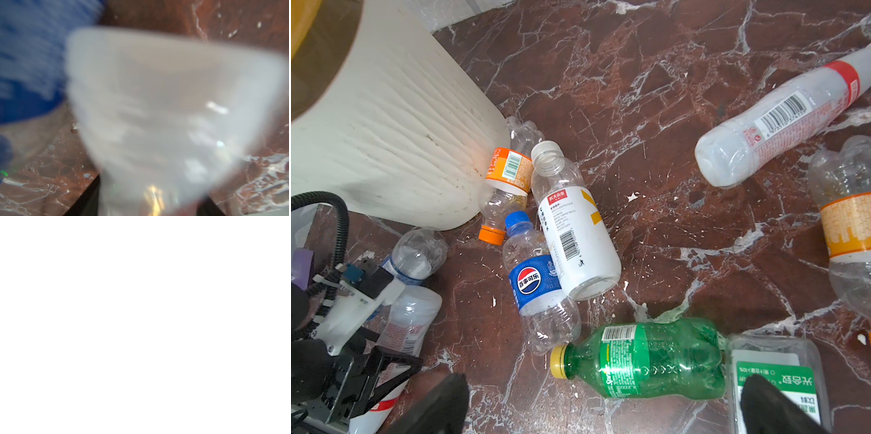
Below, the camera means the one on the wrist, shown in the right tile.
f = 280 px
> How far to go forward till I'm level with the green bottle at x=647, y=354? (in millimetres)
104 millimetres.
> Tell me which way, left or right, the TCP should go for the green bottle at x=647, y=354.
Right.
